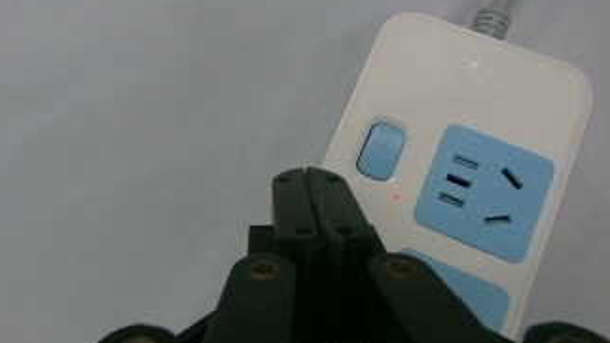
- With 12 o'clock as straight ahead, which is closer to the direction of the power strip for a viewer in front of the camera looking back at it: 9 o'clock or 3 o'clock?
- 9 o'clock
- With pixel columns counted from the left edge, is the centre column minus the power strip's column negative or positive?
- negative
